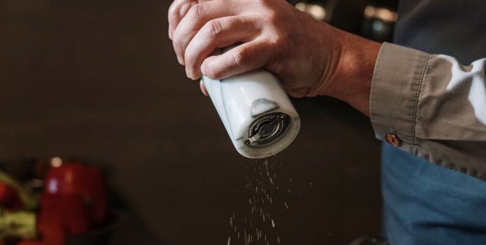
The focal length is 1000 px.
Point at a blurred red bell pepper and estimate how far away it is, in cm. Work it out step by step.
Location: (80, 187)
Edge pixels: (52, 168), (106, 207)
Size in the image = √((106 − 52)² + (207 − 168)²) = 67 px
Real size ≈ 9.1 cm
Distance = focal length × real size ÷ size in the image = 1000 × 9.1 ÷ 67 = 135.8 cm
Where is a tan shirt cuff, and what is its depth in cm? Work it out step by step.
Location: (397, 93)
Edge pixels: (400, 46), (400, 147)
Size in the image = 147 − 46 = 101 px
Real size ≈ 8.4 cm
Distance = focal length × real size ÷ size in the image = 1000 × 8.4 ÷ 101 = 83.2 cm
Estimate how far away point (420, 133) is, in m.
0.850
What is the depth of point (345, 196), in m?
1.512
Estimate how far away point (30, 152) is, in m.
1.425
